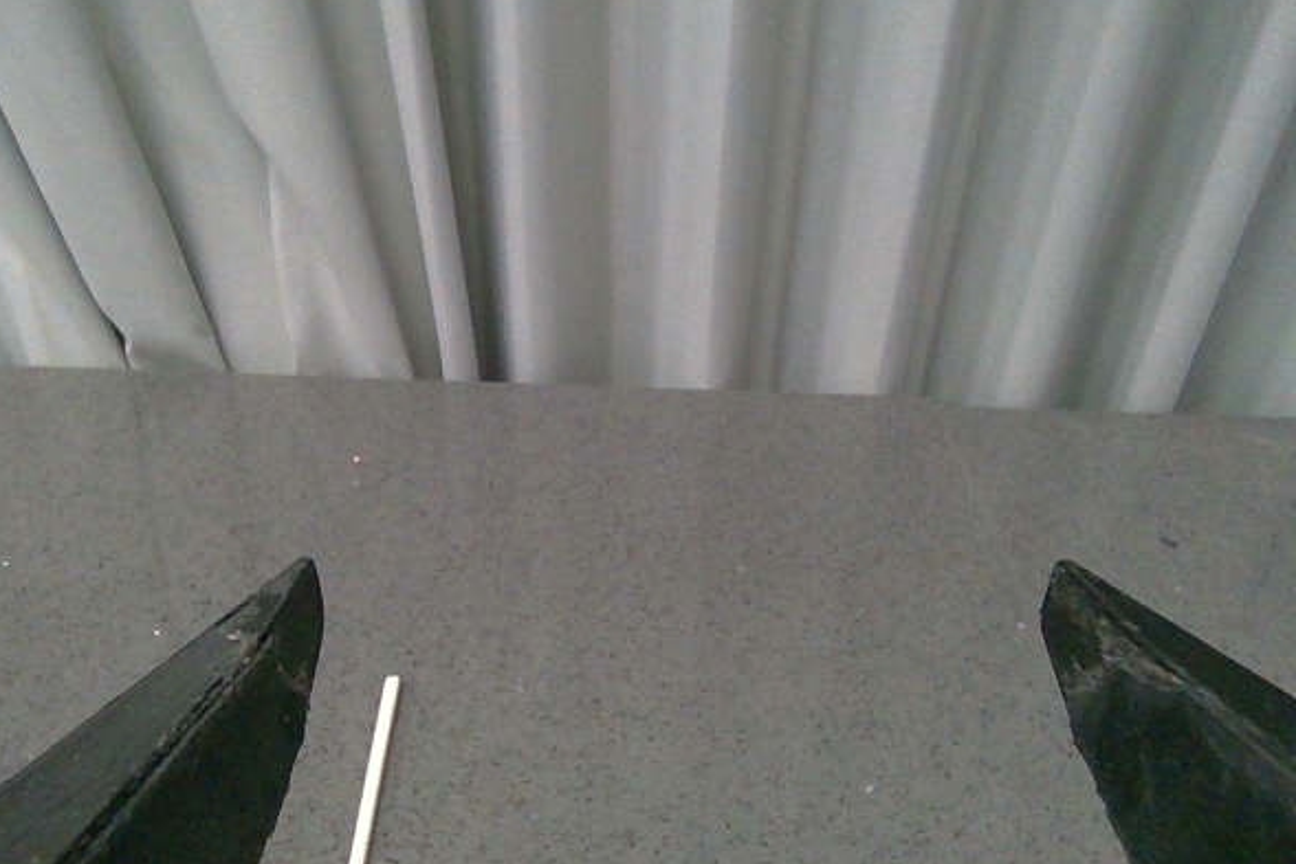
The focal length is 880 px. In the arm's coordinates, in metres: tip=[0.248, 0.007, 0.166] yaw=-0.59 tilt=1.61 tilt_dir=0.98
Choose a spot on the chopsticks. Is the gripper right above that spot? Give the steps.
Chopsticks: at (368, 792)
Where the gripper would land: below the picture
Gap right in the picture ≈ -0.115 m
Gap up in the picture ≈ 0.181 m
Picture right, in the arm's axes = (cos(yaw), sin(yaw)) = (cos(-0.59), sin(-0.59)) = (0.831, -0.556)
Picture up, in the arm's axes = (-sin(yaw), cos(yaw)) = (0.556, 0.831)
Move = gap right × picture right + gap up × picture up = -0.115 × (0.831, -0.556) + 0.181 × (0.556, 0.831) = (0.005, 0.214) m
Target = tip + move = (0.248, 0.007) + (0.005, 0.214) = (0.253, 0.221) m
Distance to move = √(0.005² + 0.214²) = 0.214 m
Lined up (within 0.02 m)? 0.214 ≥ 0.02, so no
